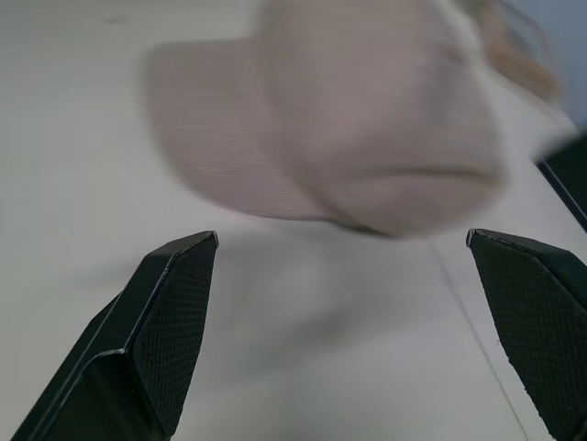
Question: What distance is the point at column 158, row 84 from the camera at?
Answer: 24.9 cm.

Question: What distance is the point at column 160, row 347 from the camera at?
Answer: 6.5 cm.

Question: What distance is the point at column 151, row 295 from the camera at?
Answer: 6.5 cm.

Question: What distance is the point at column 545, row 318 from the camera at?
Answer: 7.0 cm.

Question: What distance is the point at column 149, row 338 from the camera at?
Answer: 6.2 cm.

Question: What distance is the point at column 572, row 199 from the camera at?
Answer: 36.5 cm.

